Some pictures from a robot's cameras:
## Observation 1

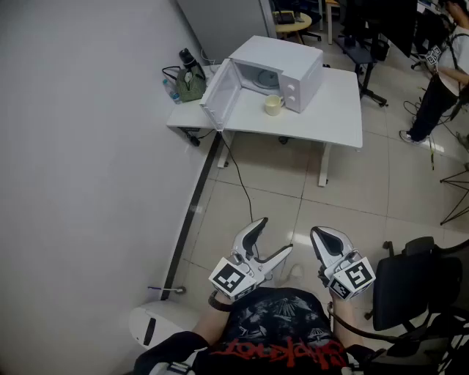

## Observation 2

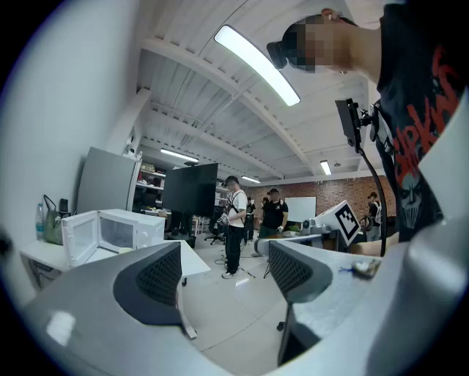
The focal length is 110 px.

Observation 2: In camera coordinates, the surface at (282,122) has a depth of 2.00 m.
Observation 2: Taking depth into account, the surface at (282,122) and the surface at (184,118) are 2.13 m apart.
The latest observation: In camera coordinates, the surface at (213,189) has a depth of 1.35 m.
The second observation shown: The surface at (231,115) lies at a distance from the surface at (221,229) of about 2.91 m.
